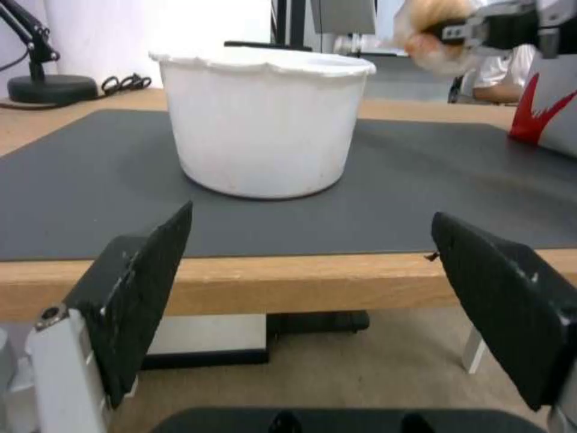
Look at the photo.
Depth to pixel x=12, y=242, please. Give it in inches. The camera is 8.5 inches from pixel x=12, y=242.
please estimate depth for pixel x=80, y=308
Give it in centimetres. The depth is 7.1 centimetres.
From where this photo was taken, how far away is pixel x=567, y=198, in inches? Maybe 12.9 inches.
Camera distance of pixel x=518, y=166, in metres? About 0.409 metres from the camera.
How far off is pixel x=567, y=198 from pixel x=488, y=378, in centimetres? I'd say 109.2 centimetres.
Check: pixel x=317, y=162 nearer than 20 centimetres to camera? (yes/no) no
